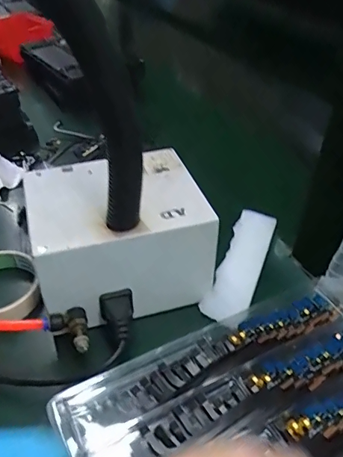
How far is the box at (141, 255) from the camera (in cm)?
42.3
